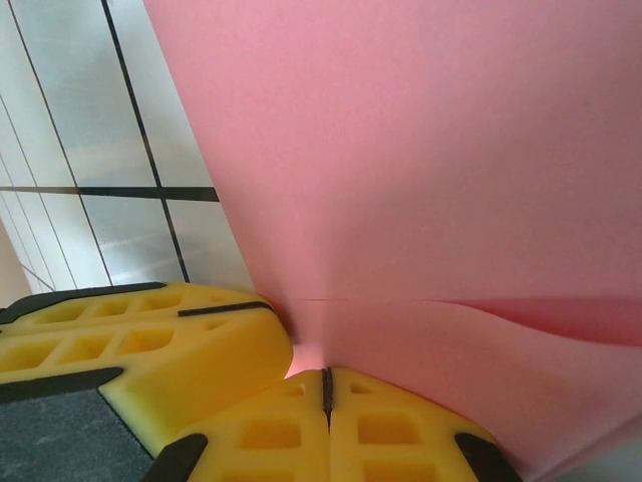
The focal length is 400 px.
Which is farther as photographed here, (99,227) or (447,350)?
(99,227)

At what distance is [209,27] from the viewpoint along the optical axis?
82 mm

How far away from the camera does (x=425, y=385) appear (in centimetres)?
7.4

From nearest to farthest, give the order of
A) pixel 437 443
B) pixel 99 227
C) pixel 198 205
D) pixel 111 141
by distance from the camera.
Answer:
1. pixel 437 443
2. pixel 198 205
3. pixel 111 141
4. pixel 99 227

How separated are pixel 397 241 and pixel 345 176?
15 mm

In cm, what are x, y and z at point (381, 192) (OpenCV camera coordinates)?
(1.0, -0.9, 6.6)

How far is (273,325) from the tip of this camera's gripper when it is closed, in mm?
20

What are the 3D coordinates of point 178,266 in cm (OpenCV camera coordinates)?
(-5.0, 0.8, 13.9)

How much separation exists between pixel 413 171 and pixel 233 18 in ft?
0.157

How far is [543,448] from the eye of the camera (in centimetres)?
6.1

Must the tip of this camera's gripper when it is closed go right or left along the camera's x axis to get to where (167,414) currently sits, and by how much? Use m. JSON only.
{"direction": "left", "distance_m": 0.031}

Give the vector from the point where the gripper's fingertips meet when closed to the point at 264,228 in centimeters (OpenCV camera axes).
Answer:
(-1.5, -3.8, 0.1)

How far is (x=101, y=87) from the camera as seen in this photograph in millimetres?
133

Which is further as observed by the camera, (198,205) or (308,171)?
(198,205)

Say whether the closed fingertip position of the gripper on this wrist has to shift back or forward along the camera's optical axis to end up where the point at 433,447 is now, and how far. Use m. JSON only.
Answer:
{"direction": "back", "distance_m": 0.034}

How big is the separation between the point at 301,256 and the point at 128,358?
4.0 centimetres

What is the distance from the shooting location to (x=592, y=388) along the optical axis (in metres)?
0.053

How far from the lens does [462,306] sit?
0.063 metres

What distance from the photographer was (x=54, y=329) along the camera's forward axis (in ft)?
0.296

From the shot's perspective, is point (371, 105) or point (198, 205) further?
point (198, 205)

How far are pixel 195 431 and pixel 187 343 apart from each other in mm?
20

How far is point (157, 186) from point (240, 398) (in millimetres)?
76

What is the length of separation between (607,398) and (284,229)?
0.063 m

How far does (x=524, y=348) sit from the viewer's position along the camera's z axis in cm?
5.8

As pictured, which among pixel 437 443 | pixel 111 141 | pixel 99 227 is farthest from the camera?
pixel 99 227

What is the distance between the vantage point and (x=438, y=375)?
0.233 ft

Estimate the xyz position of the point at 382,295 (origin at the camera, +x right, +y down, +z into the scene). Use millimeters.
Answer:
(12, 9, 74)
